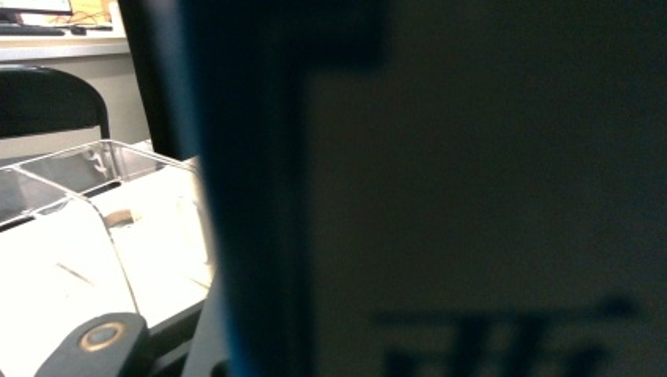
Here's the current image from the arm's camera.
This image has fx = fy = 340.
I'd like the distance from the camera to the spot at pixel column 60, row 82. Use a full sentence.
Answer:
From where the picture was taken, the spot at pixel column 60, row 82 is about 79.6 centimeters away.
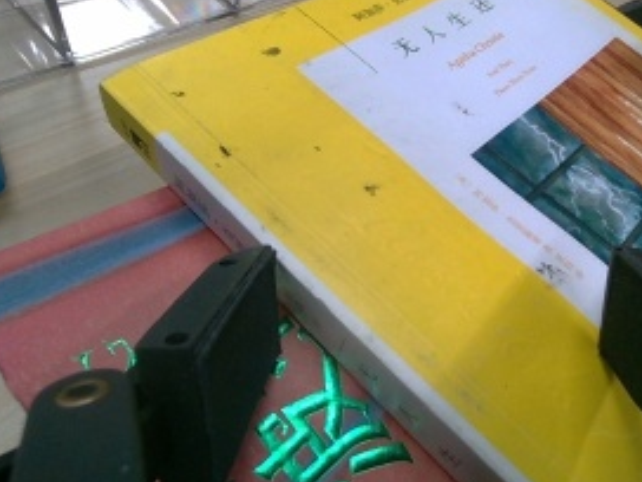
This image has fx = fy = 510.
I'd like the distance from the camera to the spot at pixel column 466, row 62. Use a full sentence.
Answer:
From where the picture was taken, the spot at pixel column 466, row 62 is about 14.2 centimeters away.
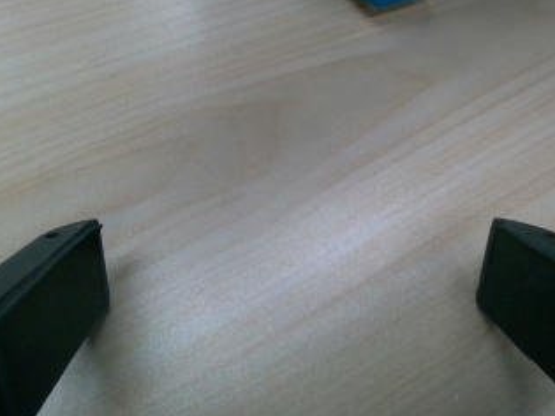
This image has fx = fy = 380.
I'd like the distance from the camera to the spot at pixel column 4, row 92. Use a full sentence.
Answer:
From where the picture was taken, the spot at pixel column 4, row 92 is about 12.3 centimeters away.
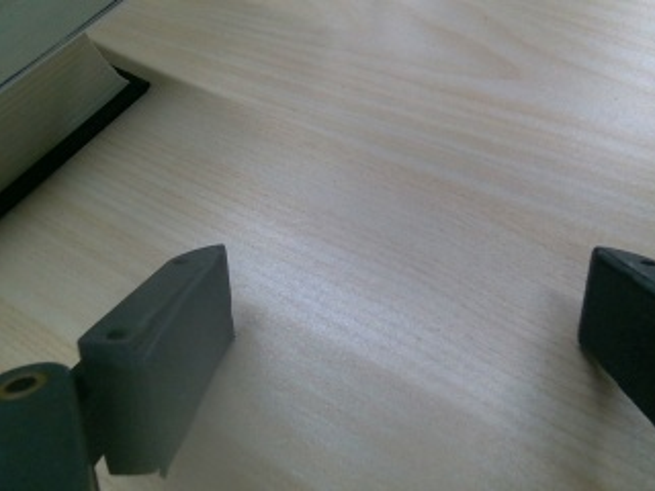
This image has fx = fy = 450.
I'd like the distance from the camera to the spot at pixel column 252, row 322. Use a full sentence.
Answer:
From where the picture was taken, the spot at pixel column 252, row 322 is about 10.8 centimeters away.
